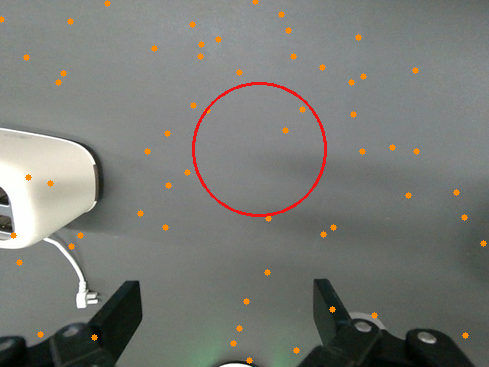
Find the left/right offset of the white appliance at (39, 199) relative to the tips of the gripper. Relative to the jaws, the side-to-side position of the white appliance at (39, 199) is 27.0 centimeters left.
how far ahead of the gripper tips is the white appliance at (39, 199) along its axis Moving straight along its axis, the tool tip reaches the level of the white appliance at (39, 199) after 23.4 centimeters.
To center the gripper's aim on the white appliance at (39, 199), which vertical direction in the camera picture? Judging by the wrist camera, the tool tip reaches alignment with the white appliance at (39, 199) by moving up.
